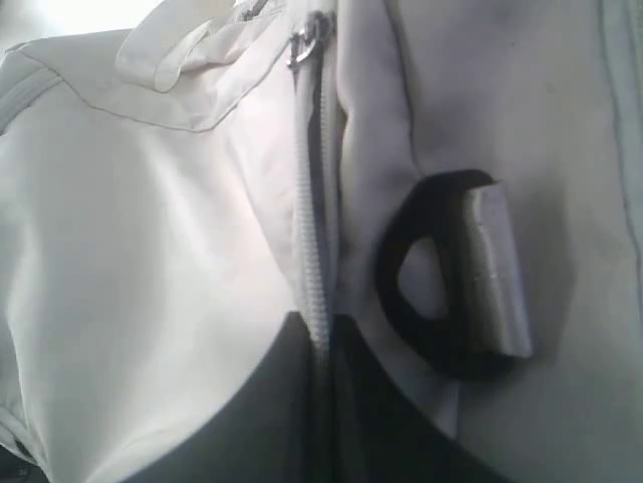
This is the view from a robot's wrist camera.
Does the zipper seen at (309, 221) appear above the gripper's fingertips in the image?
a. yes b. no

a

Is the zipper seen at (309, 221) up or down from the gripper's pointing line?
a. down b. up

b

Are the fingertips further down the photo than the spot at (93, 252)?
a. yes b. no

a

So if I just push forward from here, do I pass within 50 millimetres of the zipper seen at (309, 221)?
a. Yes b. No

a

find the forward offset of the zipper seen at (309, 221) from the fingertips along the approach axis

0.9 centimetres

